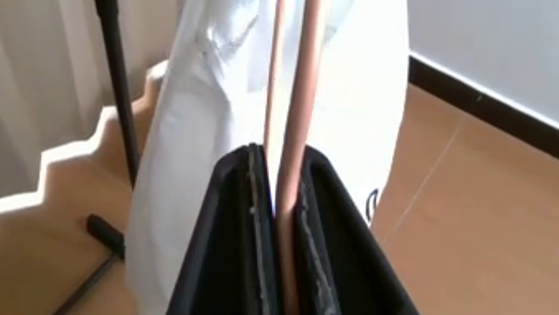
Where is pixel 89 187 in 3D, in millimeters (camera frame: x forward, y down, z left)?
(1339, 75, 490)

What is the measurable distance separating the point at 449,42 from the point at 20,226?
120.7cm

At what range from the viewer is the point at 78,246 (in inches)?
48.41

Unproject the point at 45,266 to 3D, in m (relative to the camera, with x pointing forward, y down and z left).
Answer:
(1.189, 0.252, 0.545)

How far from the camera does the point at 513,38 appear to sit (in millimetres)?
1388

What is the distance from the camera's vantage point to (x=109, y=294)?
1.170m

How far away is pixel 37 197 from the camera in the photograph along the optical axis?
4.278 feet

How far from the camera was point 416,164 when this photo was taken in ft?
4.940

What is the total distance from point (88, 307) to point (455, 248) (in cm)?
88.4

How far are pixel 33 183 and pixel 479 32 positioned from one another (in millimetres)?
1197

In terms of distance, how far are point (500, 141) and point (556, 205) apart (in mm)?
231

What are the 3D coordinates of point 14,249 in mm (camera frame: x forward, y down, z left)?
(1204, 217, 629)

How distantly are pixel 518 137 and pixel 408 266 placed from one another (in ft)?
1.741

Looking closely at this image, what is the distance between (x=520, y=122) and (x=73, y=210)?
1196 mm

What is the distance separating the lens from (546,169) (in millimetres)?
1518

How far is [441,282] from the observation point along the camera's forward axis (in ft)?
4.226

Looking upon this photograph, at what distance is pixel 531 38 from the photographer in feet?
4.455

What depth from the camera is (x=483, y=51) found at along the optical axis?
1.461 m
